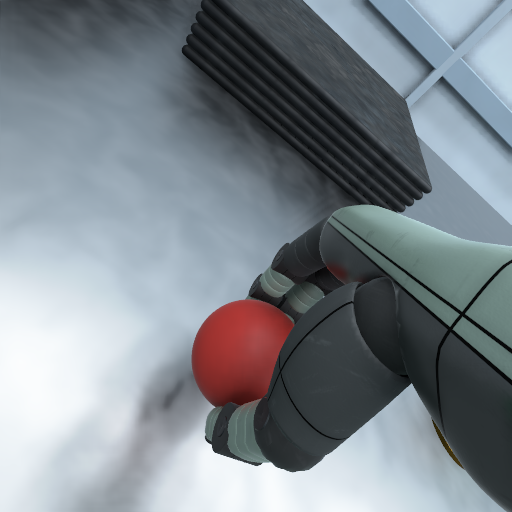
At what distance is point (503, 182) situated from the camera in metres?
1.47

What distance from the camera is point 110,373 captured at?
20.9 cm

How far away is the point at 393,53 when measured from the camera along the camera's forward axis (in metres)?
1.28

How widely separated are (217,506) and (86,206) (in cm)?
24.4

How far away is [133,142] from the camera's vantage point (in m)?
0.34

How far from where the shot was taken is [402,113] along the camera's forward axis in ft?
2.63

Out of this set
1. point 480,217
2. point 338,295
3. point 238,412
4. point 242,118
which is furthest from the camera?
point 480,217

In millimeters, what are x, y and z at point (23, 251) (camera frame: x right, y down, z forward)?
(-162, -3, 220)

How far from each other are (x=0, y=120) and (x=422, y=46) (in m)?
1.46

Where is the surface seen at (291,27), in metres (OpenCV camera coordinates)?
(0.069, -0.441, 0.608)

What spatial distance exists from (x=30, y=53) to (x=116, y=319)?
305 millimetres

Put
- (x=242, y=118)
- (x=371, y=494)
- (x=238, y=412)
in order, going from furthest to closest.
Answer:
(x=242, y=118) > (x=371, y=494) > (x=238, y=412)

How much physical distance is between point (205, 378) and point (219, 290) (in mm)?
136

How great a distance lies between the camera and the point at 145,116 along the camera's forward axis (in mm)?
378

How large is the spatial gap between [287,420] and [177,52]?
58.5 centimetres

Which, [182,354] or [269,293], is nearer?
[269,293]

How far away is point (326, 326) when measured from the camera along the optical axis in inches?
3.65

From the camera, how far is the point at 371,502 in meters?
0.27

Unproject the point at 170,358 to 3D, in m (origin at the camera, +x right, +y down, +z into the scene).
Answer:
(-0.064, 0.077, 0.237)

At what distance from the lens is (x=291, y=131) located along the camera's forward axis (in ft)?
1.80

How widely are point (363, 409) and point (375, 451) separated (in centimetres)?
26.5

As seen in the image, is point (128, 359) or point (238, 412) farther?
point (128, 359)

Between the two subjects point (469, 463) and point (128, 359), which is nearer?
point (469, 463)
